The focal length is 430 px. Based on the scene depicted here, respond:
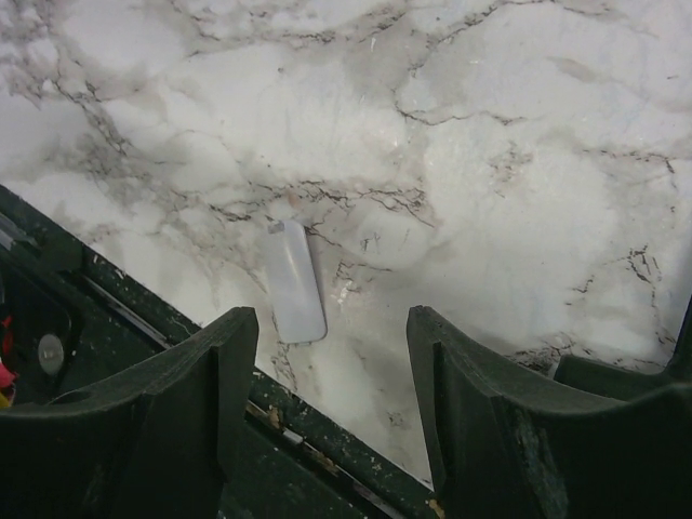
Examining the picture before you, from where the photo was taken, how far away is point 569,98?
0.16 metres

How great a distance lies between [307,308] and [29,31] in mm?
325

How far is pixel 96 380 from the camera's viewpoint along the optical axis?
0.945 ft

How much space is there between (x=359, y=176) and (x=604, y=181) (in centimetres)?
10.1

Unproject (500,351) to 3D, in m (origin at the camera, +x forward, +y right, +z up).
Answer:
(0.173, 0.062, -0.037)

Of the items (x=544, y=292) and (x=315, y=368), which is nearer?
(x=544, y=292)

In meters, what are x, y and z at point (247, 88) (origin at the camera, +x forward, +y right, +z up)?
(0.231, -0.056, 0.095)

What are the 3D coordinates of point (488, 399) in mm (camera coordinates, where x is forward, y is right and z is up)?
(69, 23, -22)

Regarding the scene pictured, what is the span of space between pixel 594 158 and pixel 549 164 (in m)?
0.01

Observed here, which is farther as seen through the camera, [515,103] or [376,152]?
[376,152]

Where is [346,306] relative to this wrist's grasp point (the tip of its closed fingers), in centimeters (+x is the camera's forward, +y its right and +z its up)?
(5.5, 0.5, -0.2)

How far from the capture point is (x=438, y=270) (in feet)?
0.60

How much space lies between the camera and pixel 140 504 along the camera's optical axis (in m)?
0.07

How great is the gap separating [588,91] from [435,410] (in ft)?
0.44

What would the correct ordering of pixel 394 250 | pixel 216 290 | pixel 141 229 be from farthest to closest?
pixel 141 229
pixel 216 290
pixel 394 250

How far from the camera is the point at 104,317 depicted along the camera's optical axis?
28.7 centimetres

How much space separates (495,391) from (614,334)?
10.9 centimetres

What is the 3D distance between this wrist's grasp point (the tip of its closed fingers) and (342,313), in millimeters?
56

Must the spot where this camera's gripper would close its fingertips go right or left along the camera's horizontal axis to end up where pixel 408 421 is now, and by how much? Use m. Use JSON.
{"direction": "right", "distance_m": 0.033}

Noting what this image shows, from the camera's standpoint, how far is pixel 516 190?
0.17m

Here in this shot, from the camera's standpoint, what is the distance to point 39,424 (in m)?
0.04

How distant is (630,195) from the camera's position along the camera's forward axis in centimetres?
15.3

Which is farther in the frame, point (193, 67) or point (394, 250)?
point (193, 67)

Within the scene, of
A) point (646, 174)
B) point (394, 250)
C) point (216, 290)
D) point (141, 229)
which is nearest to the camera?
point (646, 174)

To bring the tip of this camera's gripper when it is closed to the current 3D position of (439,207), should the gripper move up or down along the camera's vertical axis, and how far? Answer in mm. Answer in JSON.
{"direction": "up", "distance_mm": 43}

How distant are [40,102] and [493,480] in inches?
15.49

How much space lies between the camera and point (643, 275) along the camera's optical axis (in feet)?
0.50
